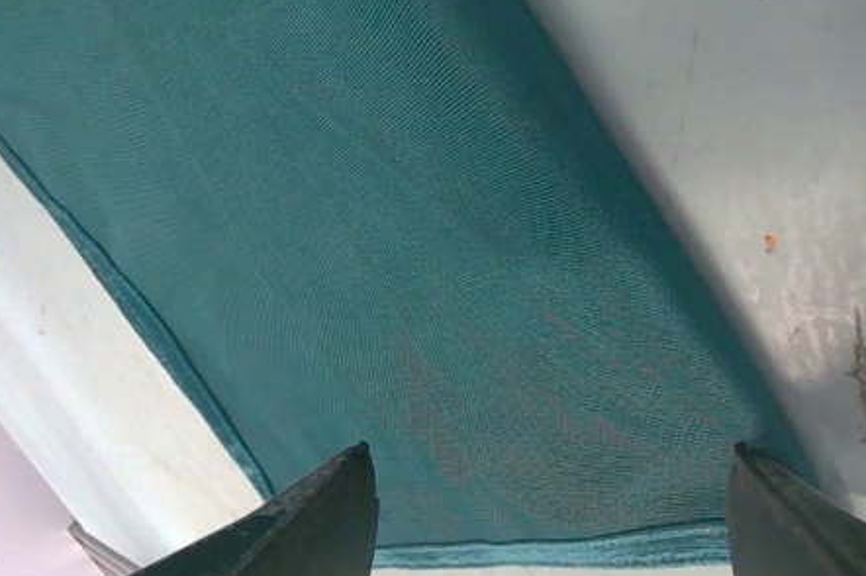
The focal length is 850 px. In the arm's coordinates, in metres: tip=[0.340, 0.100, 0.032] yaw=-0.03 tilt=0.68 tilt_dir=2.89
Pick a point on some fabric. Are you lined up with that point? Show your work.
Fabric: at (261, 81)
Where the gripper would land if lowered straight down: (609, 405)
Gap right in the image ≈ -0.085 m
Gap up in the image ≈ 0.040 m
Image right, in the arm's axes = (cos(yaw), sin(yaw)) = (cos(-0.03), sin(-0.03)) = (1.000, -0.030)
Image up, in the arm's axes = (-sin(yaw), cos(yaw)) = (0.030, 1.000)
Move = gap right × image right + gap up × image up = -0.085 × (1.000, -0.030) + 0.040 × (0.030, 1.000) = (-0.084, 0.043) m
New position = tip + move = (0.340, 0.100) + (-0.084, 0.043) = (0.256, 0.143) m
Distance to move = √((-0.084)² + 0.043²) = 0.094 m
Lined up (within 0.02 m)? 0.094 ≥ 0.02, so no
